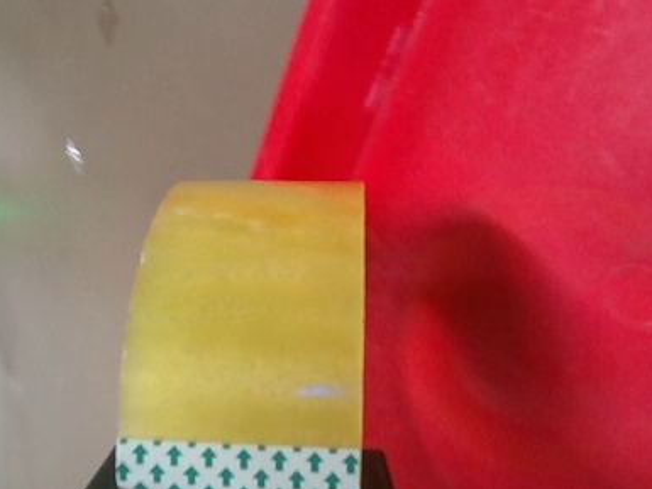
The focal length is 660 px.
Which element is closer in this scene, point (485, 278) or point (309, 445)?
point (309, 445)

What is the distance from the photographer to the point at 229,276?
0.444ft

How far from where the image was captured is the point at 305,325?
0.425ft

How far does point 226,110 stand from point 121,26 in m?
0.138

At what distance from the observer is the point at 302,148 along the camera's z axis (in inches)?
9.27

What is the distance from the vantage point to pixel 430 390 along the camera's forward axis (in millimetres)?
225

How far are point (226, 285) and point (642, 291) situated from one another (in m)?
0.106

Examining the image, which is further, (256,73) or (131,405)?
(256,73)

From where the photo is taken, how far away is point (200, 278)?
0.446 feet

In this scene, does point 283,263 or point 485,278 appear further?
point 485,278

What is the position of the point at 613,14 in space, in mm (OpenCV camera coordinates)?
(73, -59, 170)

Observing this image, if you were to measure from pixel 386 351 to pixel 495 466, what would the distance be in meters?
0.054

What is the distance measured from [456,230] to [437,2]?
0.074 meters

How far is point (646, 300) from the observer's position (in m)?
0.168

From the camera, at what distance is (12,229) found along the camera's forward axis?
62.7 cm

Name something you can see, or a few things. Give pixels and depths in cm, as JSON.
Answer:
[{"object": "tape", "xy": [251, 327], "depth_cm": 13.0}, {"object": "tray floor", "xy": [630, 175], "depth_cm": 16.9}]

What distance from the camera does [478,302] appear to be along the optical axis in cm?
20.8

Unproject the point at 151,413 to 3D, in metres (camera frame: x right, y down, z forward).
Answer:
(-0.035, 0.034, 0.128)
